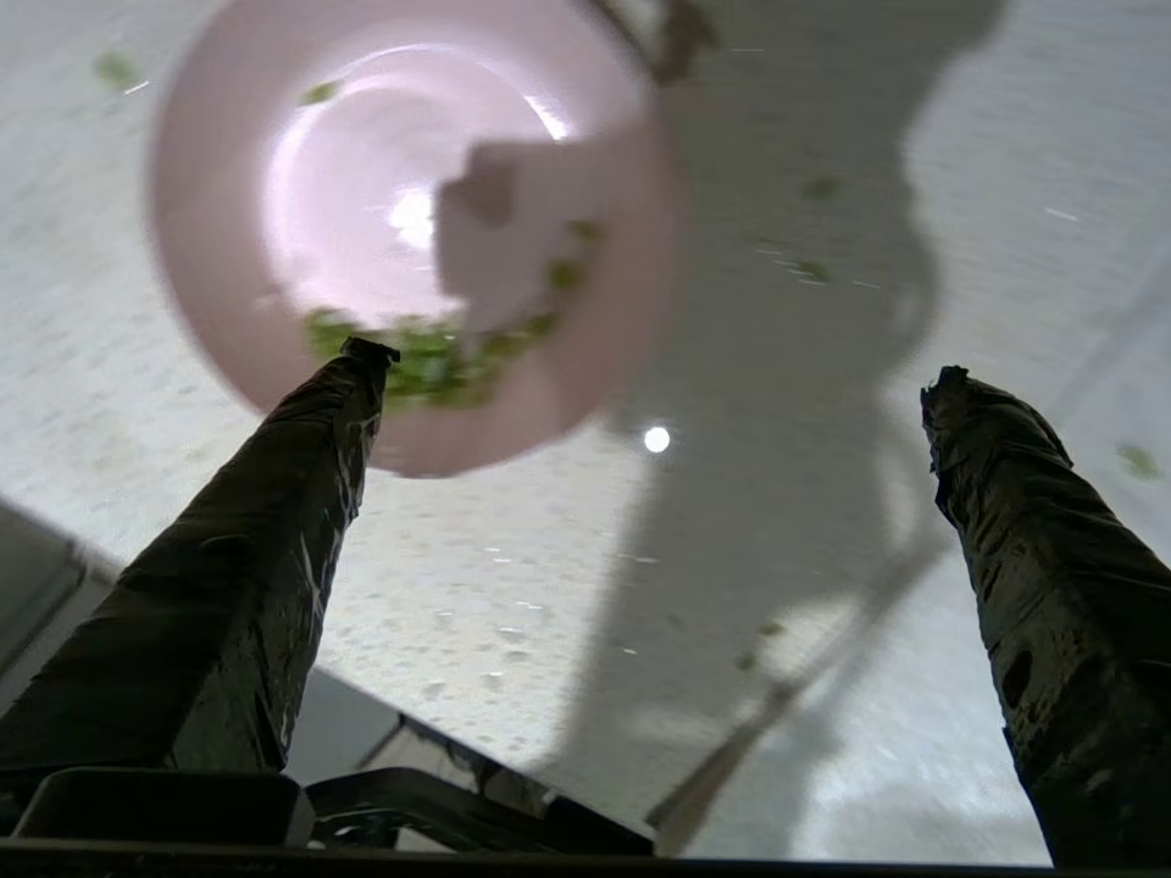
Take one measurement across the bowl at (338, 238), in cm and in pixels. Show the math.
Real size: about 13.6 cm
Opposite edges: (154, 238), (676, 238)
Size in pixels = 676 - 154 = 522 px
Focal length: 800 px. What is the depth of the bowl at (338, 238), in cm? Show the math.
Depth = focal length * real size / size in pixels = 800 * 13.6 / 522 = 20.8 cm
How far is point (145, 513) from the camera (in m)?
0.249
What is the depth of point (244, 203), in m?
0.210
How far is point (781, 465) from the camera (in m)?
0.266
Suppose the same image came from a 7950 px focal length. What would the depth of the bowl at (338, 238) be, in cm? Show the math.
Depth = focal length * real size / size in pixels = 7950 * 13.6 / 522 = 207.1 cm
